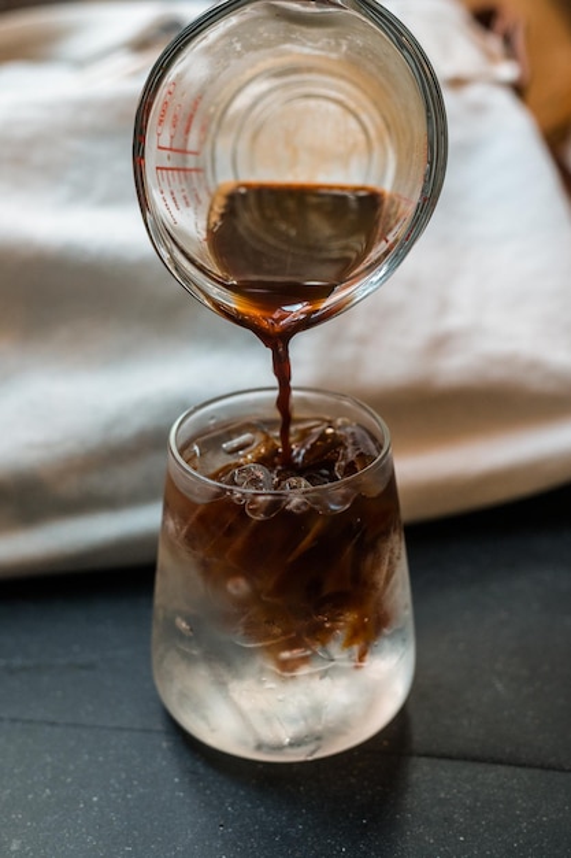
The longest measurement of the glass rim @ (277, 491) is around 0.069 meters.
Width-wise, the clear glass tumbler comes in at 0.077 meters.
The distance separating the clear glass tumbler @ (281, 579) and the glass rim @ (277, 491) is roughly 0.027 meters.
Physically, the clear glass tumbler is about 0.114 meters in length.
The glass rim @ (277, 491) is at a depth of 0.436 meters.
